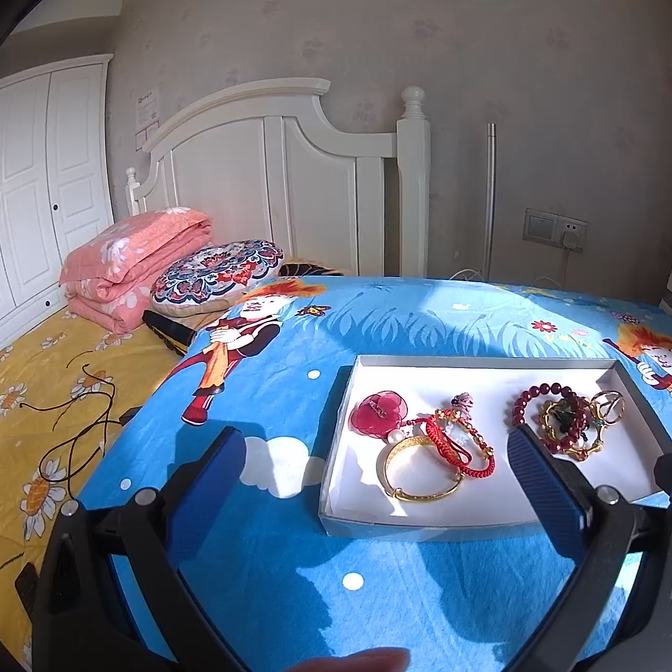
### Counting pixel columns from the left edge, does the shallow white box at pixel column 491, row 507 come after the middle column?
yes

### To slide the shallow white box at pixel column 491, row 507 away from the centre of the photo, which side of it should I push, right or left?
left

